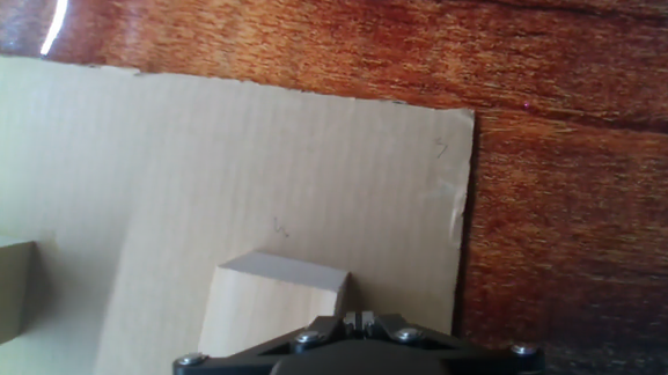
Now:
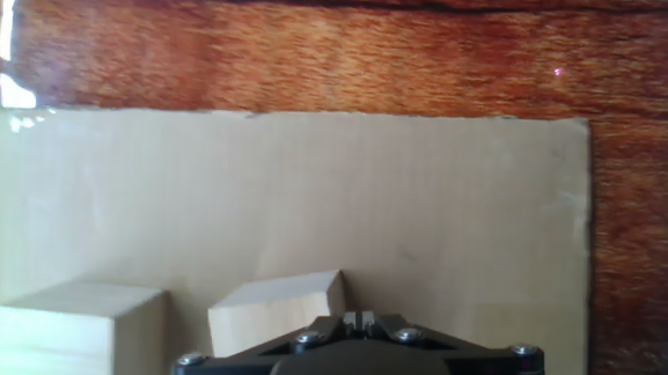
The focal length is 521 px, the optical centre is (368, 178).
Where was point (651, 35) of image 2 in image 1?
[548, 33]
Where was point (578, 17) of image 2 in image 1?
[478, 9]
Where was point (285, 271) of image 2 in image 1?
[159, 234]
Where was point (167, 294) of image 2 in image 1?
[33, 245]
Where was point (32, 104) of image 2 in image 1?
out of view
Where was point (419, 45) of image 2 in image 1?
[319, 21]
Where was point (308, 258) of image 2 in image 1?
[183, 224]
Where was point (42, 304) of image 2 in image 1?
out of view
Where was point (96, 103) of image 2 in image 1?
out of view
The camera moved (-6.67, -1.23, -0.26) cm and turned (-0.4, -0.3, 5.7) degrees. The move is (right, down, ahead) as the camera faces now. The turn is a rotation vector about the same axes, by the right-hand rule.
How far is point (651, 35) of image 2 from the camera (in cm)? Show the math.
Same point in image 1: (548, 33)
Lens distortion: small
Without the rotation = (548, 33) rotated by (0.4, 0.3, -5.7) degrees = (536, 11)
Parallax in x = 536 - 651 = -115 px
Pixels from centre = 536 - 368 = 168 px
Depth = (focal length * move right - pixels from centre * move ahead) / parallax = (521 * (-6.67) - 168 * (-0.26)) / (-115) = (-3475.07 - (-43.68)) / (-115) = -3431.39 / (-115) = 29.8 cm
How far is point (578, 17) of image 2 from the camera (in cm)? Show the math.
Same point in image 1: (478, 9)
Lens distortion: small
Without the rotation = (478, 9) rotated by (0.4, 0.3, -5.7) degrees = (464, -5)
Parallax in x = 464 - 578 = -114 px
Pixels from centre = 464 - 368 = 96 px
Depth = (focal length * move right - pixels from centre * move ahead) / parallax = (521 * (-6.67) - 96 * (-0.26)) / (-114) = (-3475.07 - (-24.96)) / (-114) = -3450.11 / (-114) = 30.3 cm
